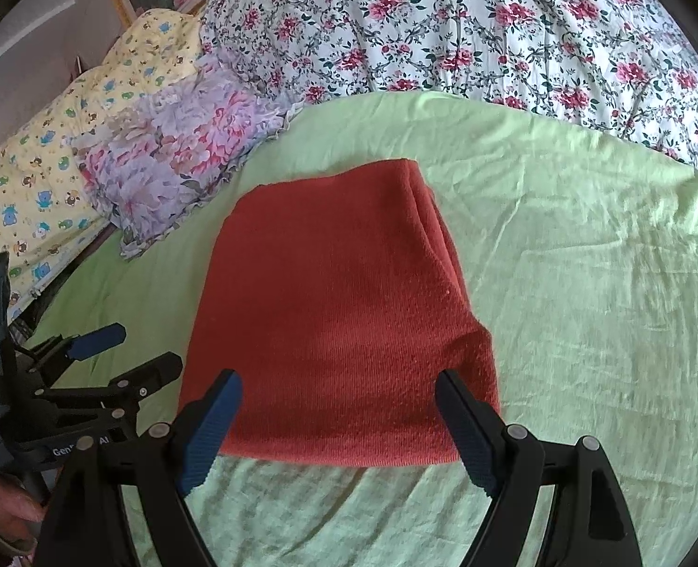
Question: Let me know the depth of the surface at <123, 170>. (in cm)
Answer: 35.7 centimetres

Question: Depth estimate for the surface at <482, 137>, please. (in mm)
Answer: 306 millimetres

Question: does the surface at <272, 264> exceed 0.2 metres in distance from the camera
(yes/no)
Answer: yes

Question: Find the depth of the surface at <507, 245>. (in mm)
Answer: 239 millimetres

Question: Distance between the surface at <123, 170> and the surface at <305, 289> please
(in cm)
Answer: 43.0 centimetres

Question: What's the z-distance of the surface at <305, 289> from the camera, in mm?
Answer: 217 millimetres

